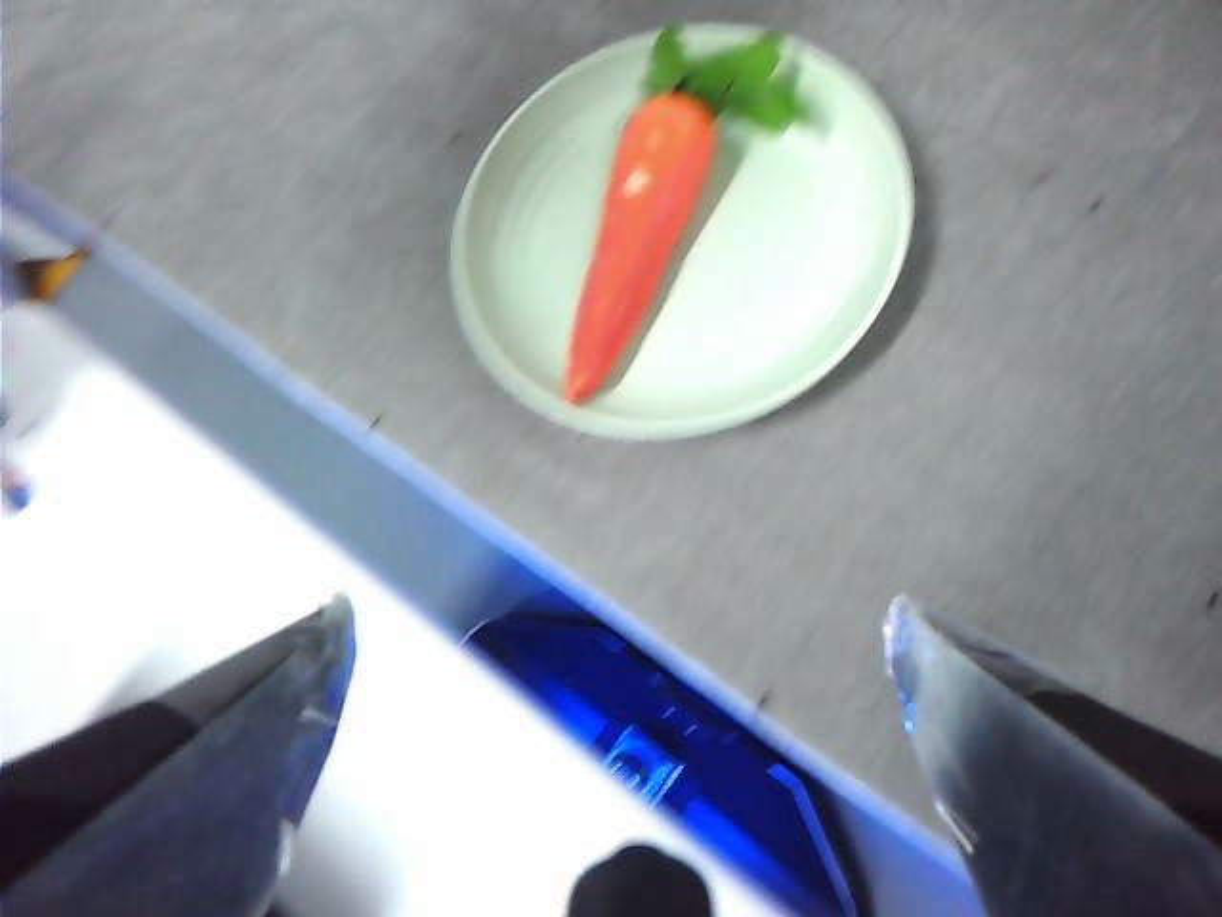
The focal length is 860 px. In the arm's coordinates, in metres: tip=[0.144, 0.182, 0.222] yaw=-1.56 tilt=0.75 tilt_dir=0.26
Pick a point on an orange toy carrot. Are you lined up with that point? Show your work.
Orange toy carrot: pixel (669, 138)
Going straight down, the gripper lands at: (744, 712)
Gap right in the image ≈ -0.020 m
Gap up in the image ≈ 0.229 m
Image right, in the arm's axes = (cos(yaw), sin(yaw)) = (cos(-1.56), sin(-1.56)) = (0.011, -1.000)
Image up, in the arm's axes = (-sin(yaw), cos(yaw)) = (1.000, 0.011)
Move = gap right × image right + gap up × image up = -0.020 × (0.011, -1.000) + 0.229 × (1.000, 0.011) = (0.229, 0.023) m
Target = tip + move = (0.144, 0.182) + (0.229, 0.023) = (0.373, 0.205) m
Distance to move = √(0.229² + 0.023²) = 0.230 m
Lined up (within 0.02 m)? 0.230 ≥ 0.02, so no
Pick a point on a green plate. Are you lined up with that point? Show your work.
Green plate: pixel (795, 243)
Going straight down, the gripper lands at: (744, 712)
Gap right in the image ≈ 0.030 m
Gap up in the image ≈ 0.197 m
Image right, in the arm's axes = (cos(yaw), sin(yaw)) = (cos(-1.56), sin(-1.56)) = (0.011, -1.000)
Image up, in the arm's axes = (-sin(yaw), cos(yaw)) = (1.000, 0.011)
Move = gap right × image right + gap up × image up = 0.030 × (0.011, -1.000) + 0.197 × (1.000, 0.011) = (0.197, -0.028) m
Target = tip + move = (0.144, 0.182) + (0.197, -0.028) = (0.341, 0.154) m
Distance to move = √(0.197² + (-0.028)²) = 0.199 m
Lined up (within 0.02 m)? 0.199 ≥ 0.02, so no
